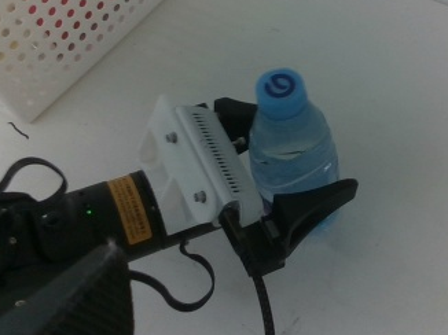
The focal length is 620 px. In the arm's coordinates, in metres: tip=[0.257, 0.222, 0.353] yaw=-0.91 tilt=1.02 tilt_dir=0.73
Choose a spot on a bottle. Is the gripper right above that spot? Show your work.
Bottle: at (289, 142)
Going straight down, the gripper lands: below the image
Gap right in the image ≈ -0.027 m
Gap up in the image ≈ 0.190 m
Image right, in the arm's axes = (cos(yaw), sin(yaw)) = (cos(-0.91), sin(-0.91)) = (0.614, -0.790)
Image up, in the arm's axes = (-sin(yaw), cos(yaw)) = (0.790, 0.614)
Move = gap right × image right + gap up × image up = -0.027 × (0.614, -0.790) + 0.190 × (0.790, 0.614) = (0.134, 0.138) m
New position = tip + move = (0.257, 0.222) + (0.134, 0.138) = (0.391, 0.360) m
Distance to move = √(0.134² + 0.138²) = 0.192 m
Lined up (within 0.02 m)? 0.192 ≥ 0.02, so no
